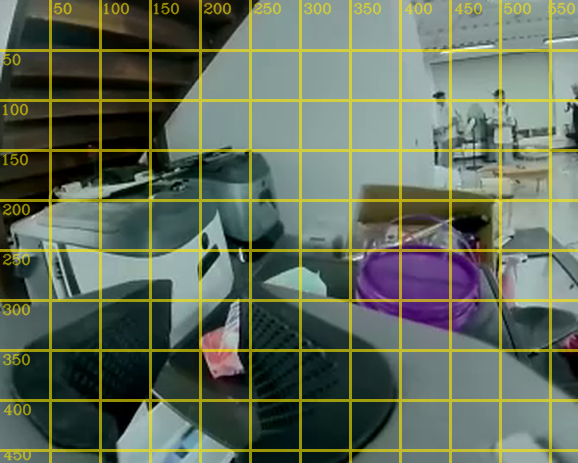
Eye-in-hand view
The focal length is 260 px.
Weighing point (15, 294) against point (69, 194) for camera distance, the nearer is point (69, 194).
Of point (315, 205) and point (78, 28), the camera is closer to point (78, 28).
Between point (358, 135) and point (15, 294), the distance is 85 inches.
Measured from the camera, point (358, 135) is 56 inches away.
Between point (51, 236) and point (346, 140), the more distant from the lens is point (346, 140).
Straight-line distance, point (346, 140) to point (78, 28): 57 inches.
